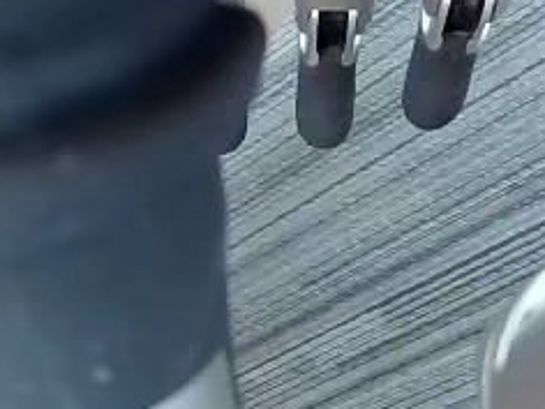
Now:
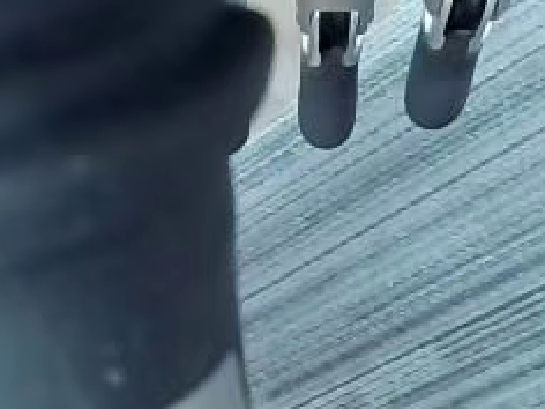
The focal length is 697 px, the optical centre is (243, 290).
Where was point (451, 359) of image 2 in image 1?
[395, 324]
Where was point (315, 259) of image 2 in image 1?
[266, 225]
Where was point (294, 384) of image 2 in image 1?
[247, 348]
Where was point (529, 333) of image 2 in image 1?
[470, 299]
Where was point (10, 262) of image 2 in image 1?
on the gripper
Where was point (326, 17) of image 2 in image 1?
on the gripper
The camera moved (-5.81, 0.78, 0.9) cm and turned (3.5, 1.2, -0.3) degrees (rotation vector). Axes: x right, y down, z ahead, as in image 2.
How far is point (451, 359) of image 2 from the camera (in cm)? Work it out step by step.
Same point in image 1: (395, 324)
Lens distortion: small
Without the rotation = (395, 324) rotated by (-3.5, -1.2, 0.3) degrees = (380, 367)
Parallax in x = 380 - 451 = -71 px
Pixels from centre = 380 - 243 = 137 px
Depth = (focal length · move right - pixels from centre · move ahead) / parallax = (697 · (-5.81) - 137 · 0.9) / (-71) = (-4049.57 - 123.3) / (-71) = -4172.87 / (-71) = 58.8 cm
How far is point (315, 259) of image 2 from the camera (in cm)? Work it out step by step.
Same point in image 1: (266, 225)
Lens distortion: small
Without the rotation = (266, 225) rotated by (-3.5, -1.2, 0.3) degrees = (252, 268)
Parallax in x = 252 - 315 = -63 px
Pixels from centre = 252 - 243 = 9 px
Depth = (focal length · move right - pixels from centre · move ahead) / parallax = (697 · (-5.81) - 9 · 0.9) / (-63) = (-4049.57 - 8.1) / (-63) = -4057.67 / (-63) = 64.4 cm
